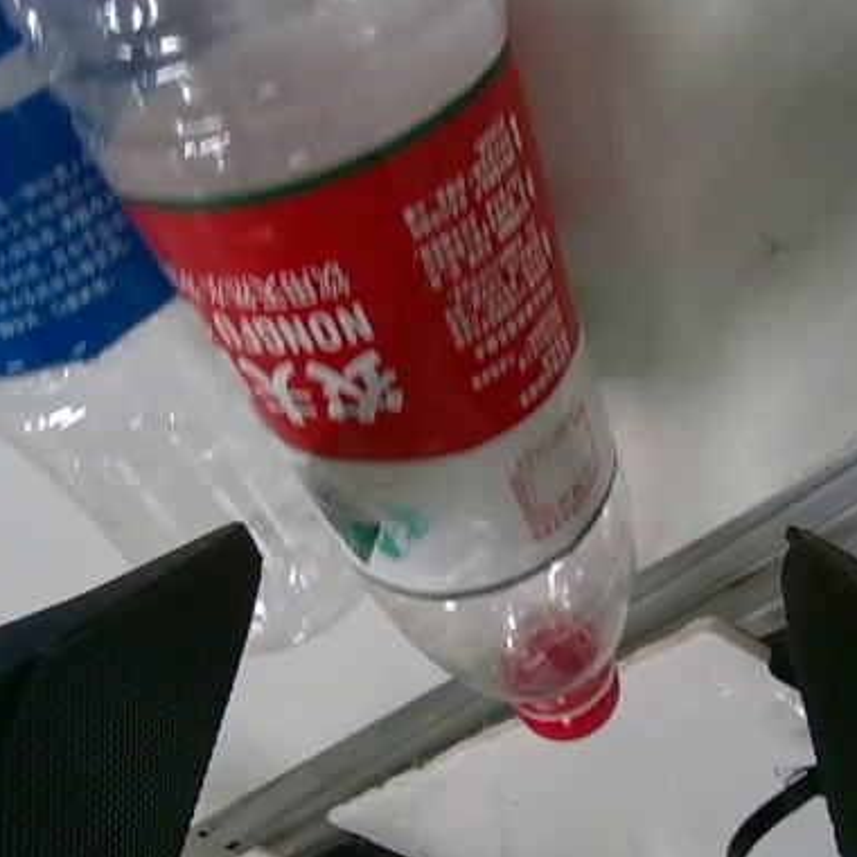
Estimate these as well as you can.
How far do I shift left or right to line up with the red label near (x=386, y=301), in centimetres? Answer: 1.7 cm left.
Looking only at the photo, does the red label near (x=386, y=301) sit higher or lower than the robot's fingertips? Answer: Higher.
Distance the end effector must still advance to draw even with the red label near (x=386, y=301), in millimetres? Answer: 12 mm.
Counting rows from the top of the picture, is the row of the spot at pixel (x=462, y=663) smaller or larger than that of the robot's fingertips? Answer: Larger.
